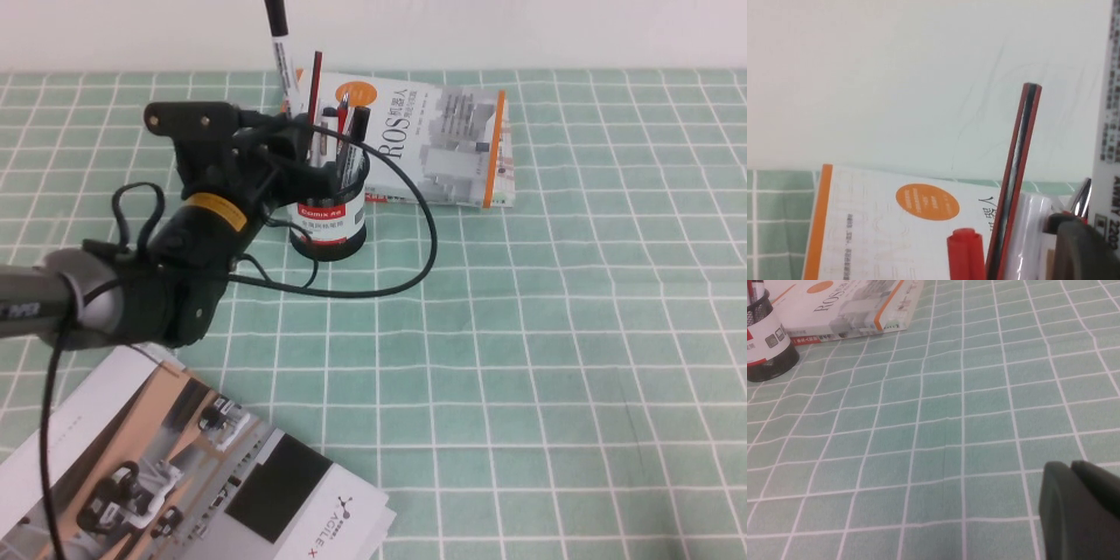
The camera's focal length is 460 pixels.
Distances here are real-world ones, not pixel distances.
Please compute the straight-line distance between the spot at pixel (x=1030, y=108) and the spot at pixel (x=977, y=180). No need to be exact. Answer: approximately 31cm
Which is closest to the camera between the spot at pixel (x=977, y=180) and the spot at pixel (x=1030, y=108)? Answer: the spot at pixel (x=1030, y=108)
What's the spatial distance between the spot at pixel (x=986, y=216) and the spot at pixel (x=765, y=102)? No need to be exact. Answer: approximately 20cm
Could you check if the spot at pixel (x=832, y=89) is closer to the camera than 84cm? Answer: yes
